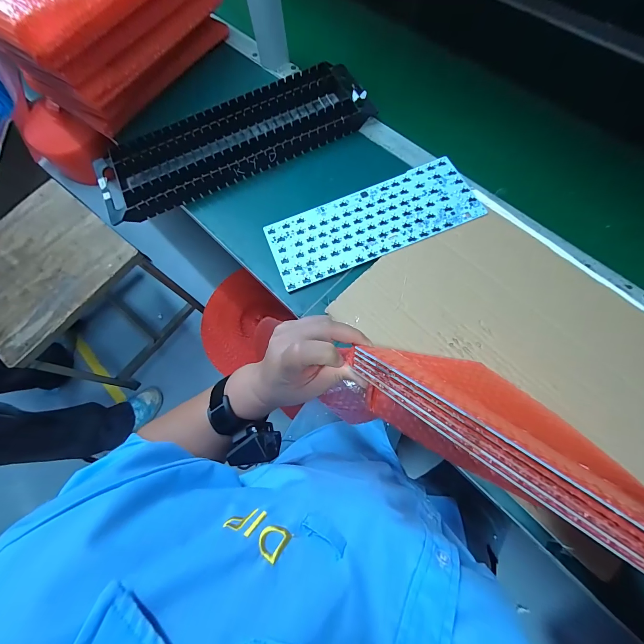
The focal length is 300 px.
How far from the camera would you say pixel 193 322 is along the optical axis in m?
1.20

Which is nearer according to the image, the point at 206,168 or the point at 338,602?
the point at 338,602

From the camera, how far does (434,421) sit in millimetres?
234

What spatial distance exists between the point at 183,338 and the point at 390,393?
1127mm

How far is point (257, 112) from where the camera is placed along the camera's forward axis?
0.52 m

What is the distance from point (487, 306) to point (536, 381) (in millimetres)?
106

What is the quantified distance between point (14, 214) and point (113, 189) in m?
0.66

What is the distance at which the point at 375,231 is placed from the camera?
0.45 m

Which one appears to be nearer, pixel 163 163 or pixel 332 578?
pixel 332 578

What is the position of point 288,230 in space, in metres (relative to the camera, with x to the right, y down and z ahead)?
(-0.050, -0.139, 0.462)

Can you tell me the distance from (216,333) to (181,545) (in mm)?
881

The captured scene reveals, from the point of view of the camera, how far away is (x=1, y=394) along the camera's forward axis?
3.319 ft

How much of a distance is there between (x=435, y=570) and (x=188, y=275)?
4.537 feet

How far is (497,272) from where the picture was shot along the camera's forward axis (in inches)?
15.90

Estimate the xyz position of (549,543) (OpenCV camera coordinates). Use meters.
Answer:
(0.243, 0.236, 0.324)

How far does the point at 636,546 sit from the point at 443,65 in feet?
2.34

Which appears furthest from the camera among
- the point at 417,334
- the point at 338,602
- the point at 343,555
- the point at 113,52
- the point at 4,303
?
the point at 4,303

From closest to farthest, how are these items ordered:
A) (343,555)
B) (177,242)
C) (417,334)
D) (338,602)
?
1. (338,602)
2. (343,555)
3. (417,334)
4. (177,242)

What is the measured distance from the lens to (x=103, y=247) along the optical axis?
82.6 cm

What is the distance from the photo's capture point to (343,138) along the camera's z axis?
0.52 meters

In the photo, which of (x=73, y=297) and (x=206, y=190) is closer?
(x=206, y=190)

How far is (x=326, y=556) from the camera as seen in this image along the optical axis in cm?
20.0

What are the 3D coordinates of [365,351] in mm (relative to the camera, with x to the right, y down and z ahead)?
(38, 25, 262)
